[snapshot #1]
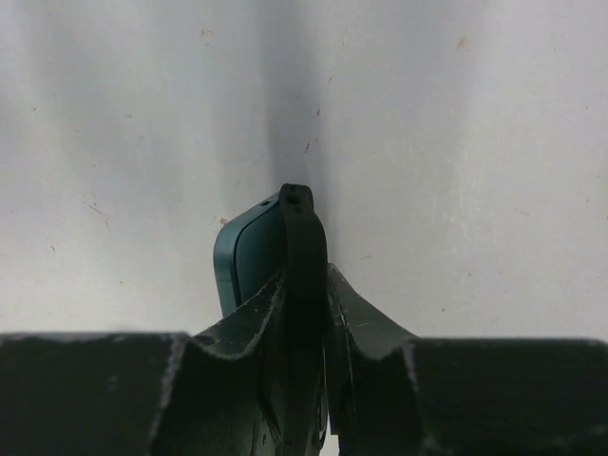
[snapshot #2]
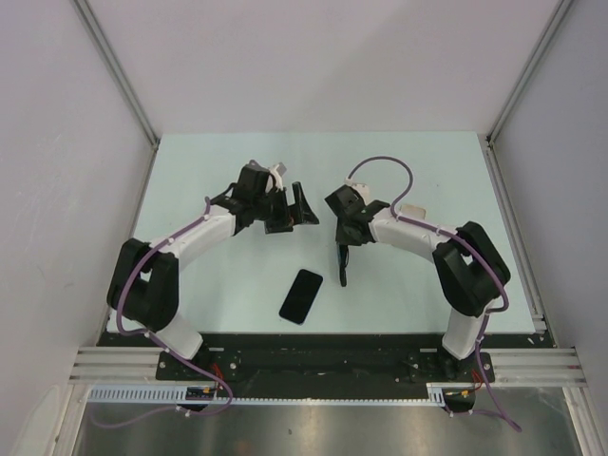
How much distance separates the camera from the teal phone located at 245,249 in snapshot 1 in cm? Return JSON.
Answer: {"result_cm": 13.0}
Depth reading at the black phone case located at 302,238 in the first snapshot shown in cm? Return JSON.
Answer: {"result_cm": 12.9}
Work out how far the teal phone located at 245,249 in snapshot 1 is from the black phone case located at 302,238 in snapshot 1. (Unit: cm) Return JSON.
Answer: {"result_cm": 2.0}
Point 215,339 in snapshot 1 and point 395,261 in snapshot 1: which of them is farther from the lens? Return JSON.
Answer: {"result": "point 395,261 in snapshot 1"}
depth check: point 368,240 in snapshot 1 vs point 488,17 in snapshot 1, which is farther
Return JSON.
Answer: {"result": "point 368,240 in snapshot 1"}
